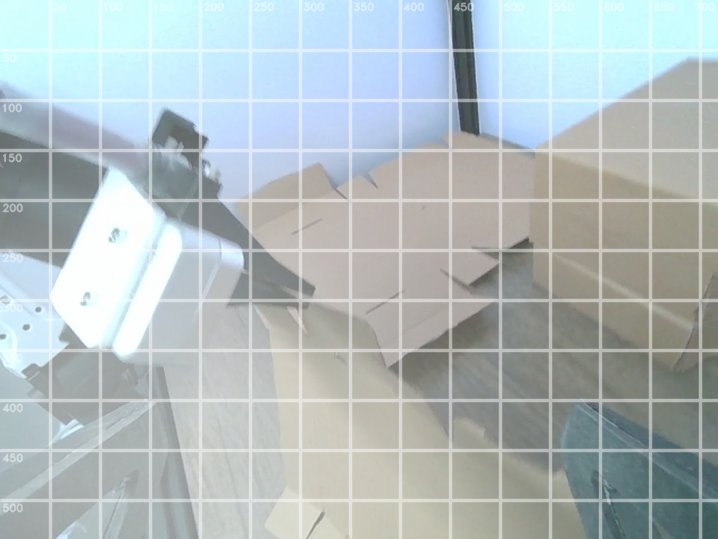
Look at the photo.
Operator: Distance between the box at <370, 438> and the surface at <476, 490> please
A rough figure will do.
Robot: 8 cm
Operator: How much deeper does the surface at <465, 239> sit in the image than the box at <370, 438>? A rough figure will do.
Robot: 35 cm
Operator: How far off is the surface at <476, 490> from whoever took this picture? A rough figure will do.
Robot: 22 cm
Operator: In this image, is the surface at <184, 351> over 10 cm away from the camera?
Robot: yes
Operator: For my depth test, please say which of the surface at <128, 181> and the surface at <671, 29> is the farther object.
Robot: the surface at <671, 29>
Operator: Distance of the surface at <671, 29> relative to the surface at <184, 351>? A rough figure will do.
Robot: 68 cm
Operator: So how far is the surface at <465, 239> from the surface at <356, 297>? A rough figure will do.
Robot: 18 cm
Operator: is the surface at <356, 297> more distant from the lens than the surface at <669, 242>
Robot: yes
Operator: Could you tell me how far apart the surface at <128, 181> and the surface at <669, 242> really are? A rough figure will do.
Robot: 40 cm
